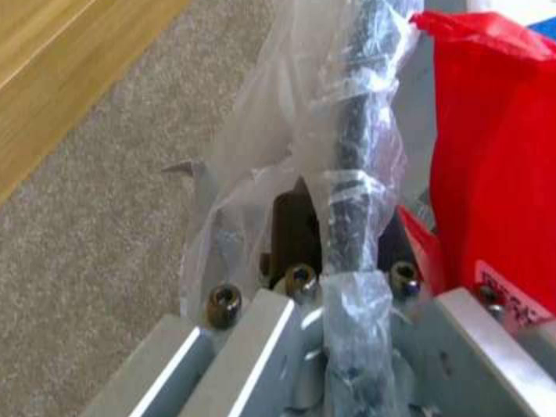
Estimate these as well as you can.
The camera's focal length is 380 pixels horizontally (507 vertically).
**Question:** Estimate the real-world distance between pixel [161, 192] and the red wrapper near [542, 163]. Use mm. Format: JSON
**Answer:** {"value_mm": 316}

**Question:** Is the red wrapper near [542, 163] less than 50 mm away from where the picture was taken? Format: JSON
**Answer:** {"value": false}

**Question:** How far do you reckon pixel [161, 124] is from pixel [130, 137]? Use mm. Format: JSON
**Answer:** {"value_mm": 30}

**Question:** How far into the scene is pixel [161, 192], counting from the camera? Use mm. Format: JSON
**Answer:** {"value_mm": 356}

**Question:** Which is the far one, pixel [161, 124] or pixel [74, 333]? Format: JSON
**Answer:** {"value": "pixel [161, 124]"}

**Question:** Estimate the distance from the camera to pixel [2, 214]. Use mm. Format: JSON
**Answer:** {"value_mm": 323}

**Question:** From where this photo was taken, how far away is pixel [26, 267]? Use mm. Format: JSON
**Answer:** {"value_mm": 316}

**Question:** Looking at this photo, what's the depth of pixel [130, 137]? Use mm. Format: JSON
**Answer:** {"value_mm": 363}

